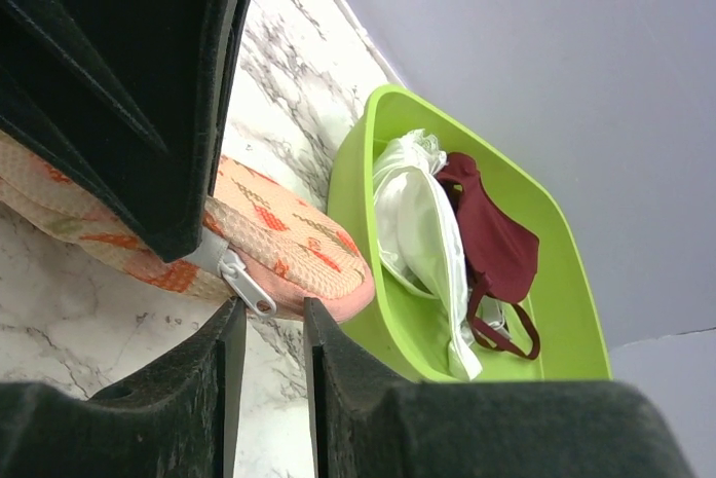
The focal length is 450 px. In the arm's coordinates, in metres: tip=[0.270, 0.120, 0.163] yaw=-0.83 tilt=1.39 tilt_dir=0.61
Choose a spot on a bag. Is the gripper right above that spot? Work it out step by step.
Bag: pixel (275, 256)
Going straight down, the gripper lands at: (272, 304)
Error right in the image ≈ -0.007 m
Error up in the image ≈ 0.012 m
Image right, in the arm's axes = (cos(yaw), sin(yaw)) = (cos(-0.83), sin(-0.83)) = (0.675, -0.738)
Image up, in the arm's axes = (-sin(yaw), cos(yaw)) = (0.738, 0.675)
Move = error right · image right + error up · image up = -0.007 · (0.675, -0.738) + 0.012 · (0.738, 0.675) = (0.004, 0.013) m
New position = tip + move = (0.270, 0.120) + (0.004, 0.013) = (0.274, 0.133) m
Length of the move = √(0.004² + 0.013²) = 0.014 m
Lined up (within 0.02 m)? 0.014 < 0.02, so yes
